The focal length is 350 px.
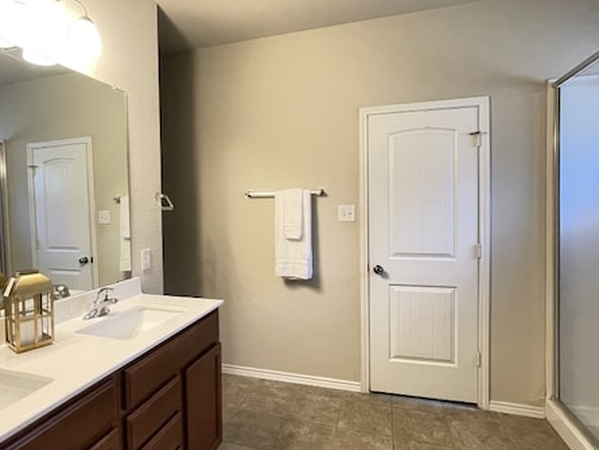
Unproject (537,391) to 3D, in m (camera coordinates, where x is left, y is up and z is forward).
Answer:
(-1.43, -1.01, 2.34)

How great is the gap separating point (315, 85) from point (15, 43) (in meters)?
1.76

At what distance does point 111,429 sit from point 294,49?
8.05ft

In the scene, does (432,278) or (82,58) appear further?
(432,278)

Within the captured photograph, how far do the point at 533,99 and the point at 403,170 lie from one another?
2.73 feet

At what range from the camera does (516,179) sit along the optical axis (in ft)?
7.50

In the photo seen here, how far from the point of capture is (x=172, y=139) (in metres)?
2.78

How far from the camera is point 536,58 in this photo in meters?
2.23

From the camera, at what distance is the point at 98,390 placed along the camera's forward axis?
1.00 metres

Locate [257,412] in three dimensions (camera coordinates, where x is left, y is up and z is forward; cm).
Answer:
(28, -119, 226)

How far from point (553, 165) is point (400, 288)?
1.15 metres

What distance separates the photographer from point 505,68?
89.3 inches

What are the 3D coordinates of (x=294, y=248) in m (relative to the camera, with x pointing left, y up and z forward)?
(0.05, -0.16, 2.50)

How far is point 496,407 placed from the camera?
2.38 meters

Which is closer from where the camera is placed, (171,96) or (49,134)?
(49,134)

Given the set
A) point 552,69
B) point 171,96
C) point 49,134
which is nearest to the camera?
point 49,134

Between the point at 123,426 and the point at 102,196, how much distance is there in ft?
3.42

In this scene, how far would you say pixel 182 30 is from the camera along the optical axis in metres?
2.39

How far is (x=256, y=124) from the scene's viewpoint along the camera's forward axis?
2.61 metres

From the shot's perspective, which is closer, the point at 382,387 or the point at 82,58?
the point at 82,58

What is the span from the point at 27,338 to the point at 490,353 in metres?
2.48

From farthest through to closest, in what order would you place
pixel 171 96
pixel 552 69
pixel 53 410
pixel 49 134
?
pixel 171 96 > pixel 552 69 > pixel 49 134 > pixel 53 410

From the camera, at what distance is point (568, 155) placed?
2.15m
